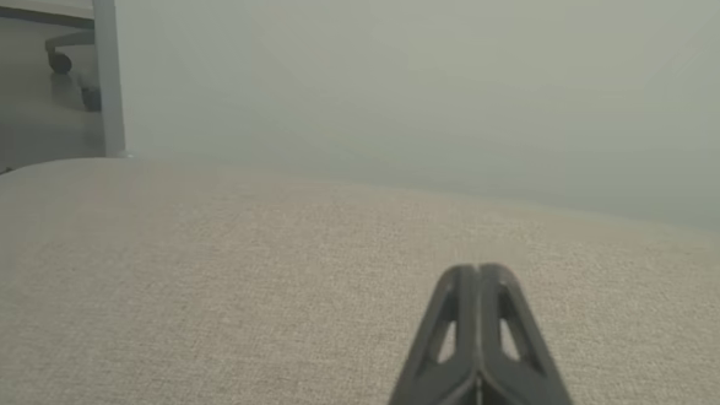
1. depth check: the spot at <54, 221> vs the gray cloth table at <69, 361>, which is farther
That would be the spot at <54, 221>.
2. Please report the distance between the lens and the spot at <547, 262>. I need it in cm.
Looks like 41.7 cm.
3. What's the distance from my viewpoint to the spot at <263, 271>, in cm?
The spot at <263, 271> sits about 38.8 cm away.
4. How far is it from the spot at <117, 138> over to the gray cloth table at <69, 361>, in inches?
My estimate is 26.2 in.
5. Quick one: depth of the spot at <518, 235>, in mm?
It's about 461 mm away.
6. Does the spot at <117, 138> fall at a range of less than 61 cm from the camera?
No.
